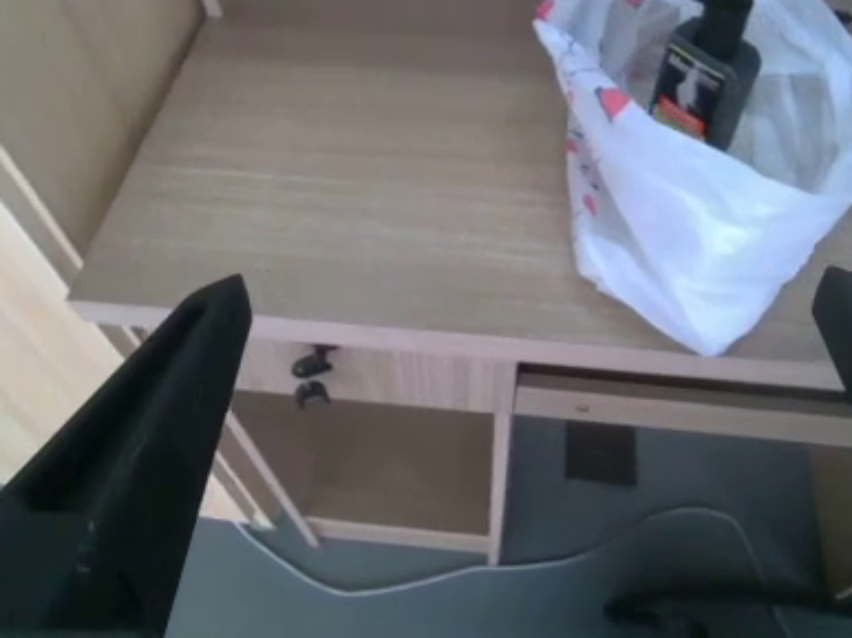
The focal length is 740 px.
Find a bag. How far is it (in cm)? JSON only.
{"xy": [705, 224], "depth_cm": 42.7}
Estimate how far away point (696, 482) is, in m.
1.183
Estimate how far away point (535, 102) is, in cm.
62.4
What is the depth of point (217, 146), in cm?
59.5
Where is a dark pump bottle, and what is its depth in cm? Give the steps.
Pixel: (709, 71)
Edges: (666, 48), (754, 76)
Span in pixels = √((754 - 666)² + (76 - 48)²) = 92 px
True span ≈ 6.4 cm
Distance from the camera = focal length · true span / span in pixels = 740 · 6.4 / 92 = 51.5 cm
